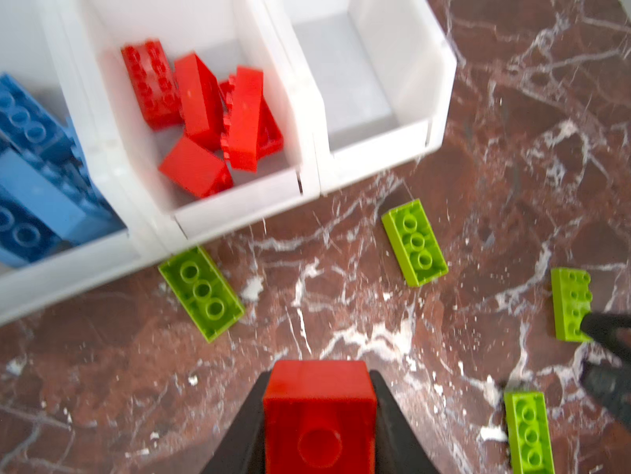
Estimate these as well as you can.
Point 428,427 sits 9 in from the camera.
Measured in 3D, the distance from point 138,397 to point 327,259 is 7 in.
Point 454,110 has a depth from the camera of 11 in.
The range from the camera to point 254,276 is 9 in.
Relative to the camera, point 327,259 sits at a depth of 9 in.
The distance between the lens and point 98,317 is 8 in.
The distance separating point 454,110 and point 254,276 is roughly 10 in.
